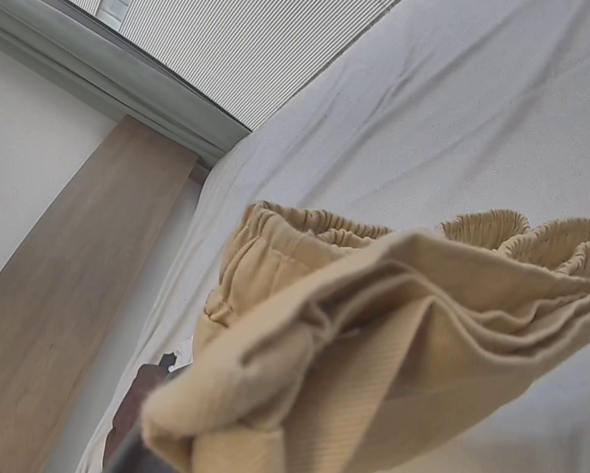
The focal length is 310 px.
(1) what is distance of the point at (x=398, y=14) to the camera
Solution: 74.4 centimeters.
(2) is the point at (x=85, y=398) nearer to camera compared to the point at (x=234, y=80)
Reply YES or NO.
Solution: YES.
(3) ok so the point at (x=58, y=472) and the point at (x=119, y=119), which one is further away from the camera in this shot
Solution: The point at (x=119, y=119).
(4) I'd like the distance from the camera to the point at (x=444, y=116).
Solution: 44.2 centimeters.
